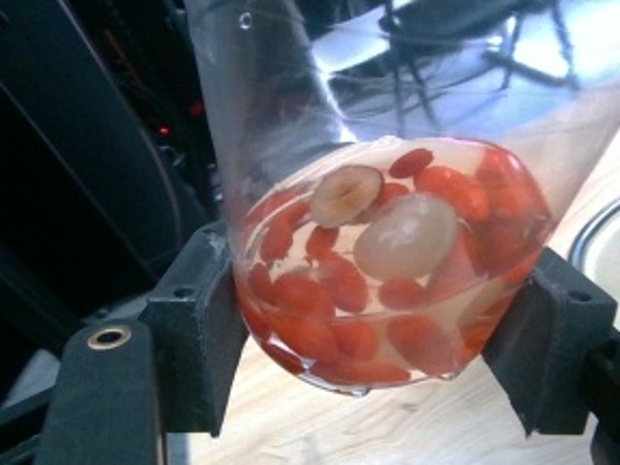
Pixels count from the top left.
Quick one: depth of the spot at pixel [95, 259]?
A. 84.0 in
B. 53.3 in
B. 53.3 in
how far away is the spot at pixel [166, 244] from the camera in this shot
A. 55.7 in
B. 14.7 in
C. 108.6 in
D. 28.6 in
A. 55.7 in
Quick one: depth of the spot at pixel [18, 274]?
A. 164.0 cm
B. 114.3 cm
B. 114.3 cm
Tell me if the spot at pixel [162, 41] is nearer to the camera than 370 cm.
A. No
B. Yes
B. Yes
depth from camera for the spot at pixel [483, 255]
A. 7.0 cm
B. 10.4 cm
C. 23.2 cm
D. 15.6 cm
A. 7.0 cm
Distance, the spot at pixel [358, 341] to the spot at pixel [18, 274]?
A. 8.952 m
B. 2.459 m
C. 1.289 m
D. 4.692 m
C. 1.289 m
